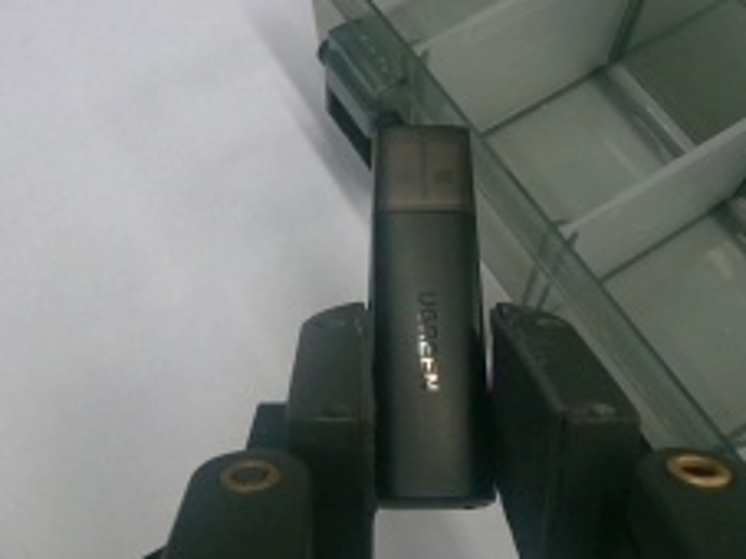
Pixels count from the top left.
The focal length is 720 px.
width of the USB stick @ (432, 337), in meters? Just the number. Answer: 0.014
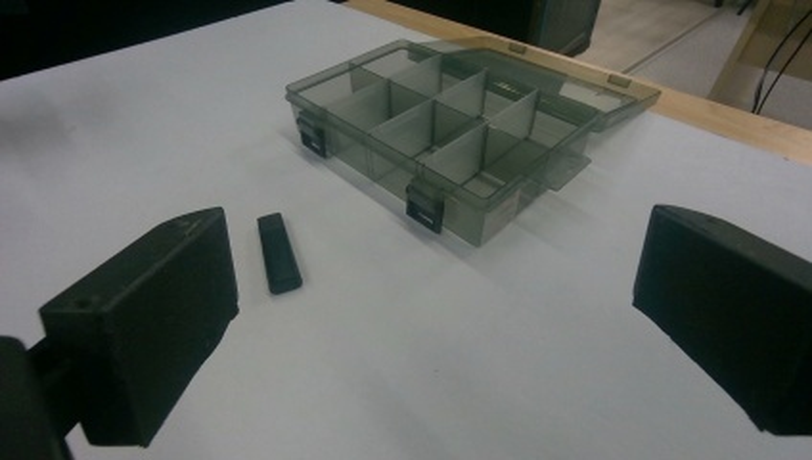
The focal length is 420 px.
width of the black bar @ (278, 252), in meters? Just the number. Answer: 0.017
